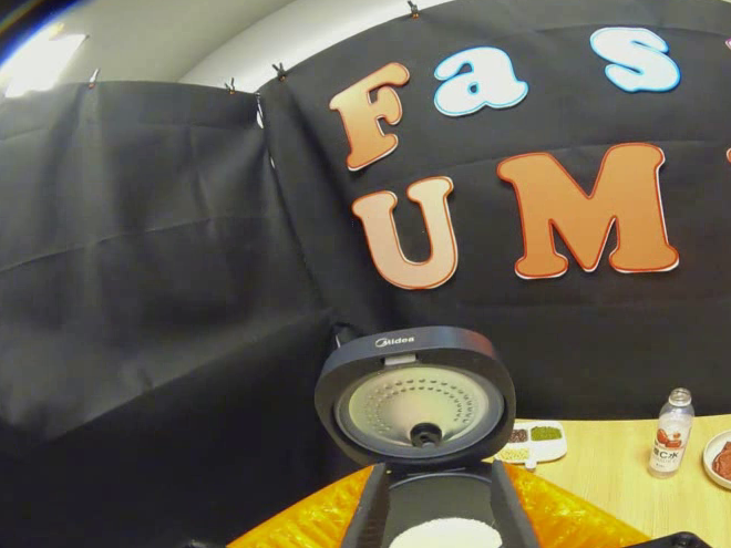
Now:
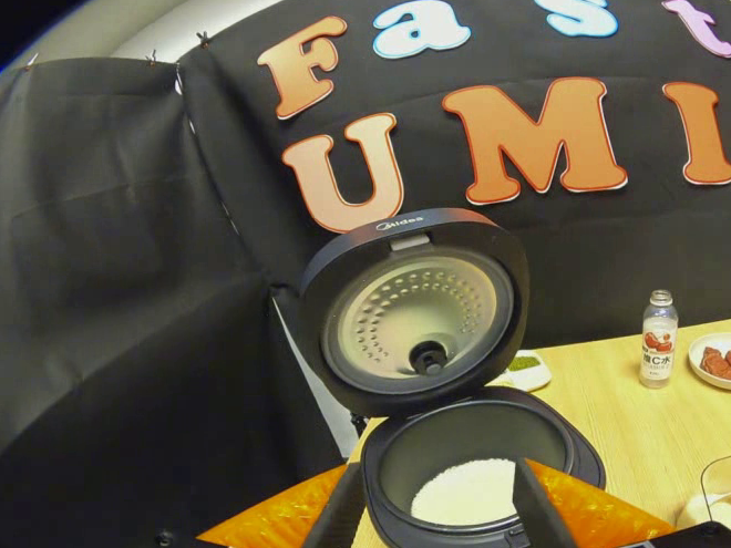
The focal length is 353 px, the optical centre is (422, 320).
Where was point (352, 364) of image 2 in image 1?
[360, 431]
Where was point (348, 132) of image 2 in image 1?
[410, 192]
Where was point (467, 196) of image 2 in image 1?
[516, 269]
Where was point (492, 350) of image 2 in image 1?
[484, 436]
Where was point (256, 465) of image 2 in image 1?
[293, 479]
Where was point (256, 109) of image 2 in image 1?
[329, 153]
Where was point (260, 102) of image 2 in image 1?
[333, 147]
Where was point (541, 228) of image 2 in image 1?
[585, 307]
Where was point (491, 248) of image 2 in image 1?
[474, 366]
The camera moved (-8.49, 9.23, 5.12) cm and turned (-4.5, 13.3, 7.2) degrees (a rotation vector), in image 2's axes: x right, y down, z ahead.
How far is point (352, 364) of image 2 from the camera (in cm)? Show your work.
Same point in image 1: (360, 431)
Lens distortion: too large to triangulate
Depth by eye ≈ 36.2 cm
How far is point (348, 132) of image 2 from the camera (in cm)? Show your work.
Same point in image 1: (410, 192)
Lens distortion: too large to triangulate
Depth by eye ≈ 71.6 cm
